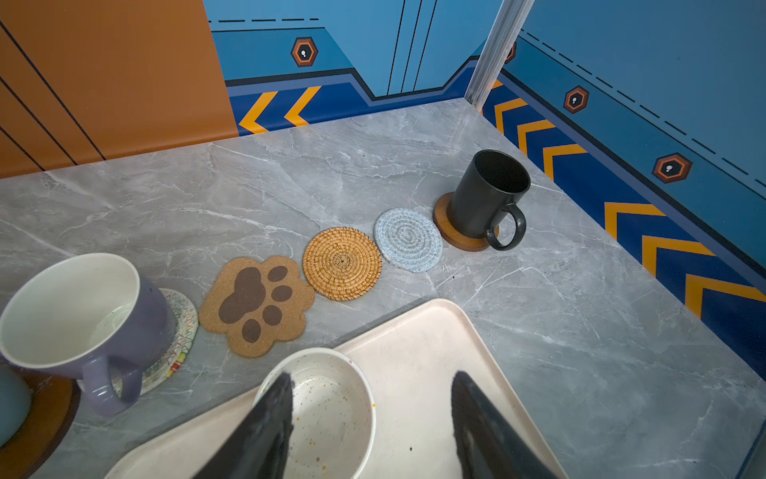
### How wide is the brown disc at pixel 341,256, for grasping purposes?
0.104 metres

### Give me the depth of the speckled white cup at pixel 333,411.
0.272 metres

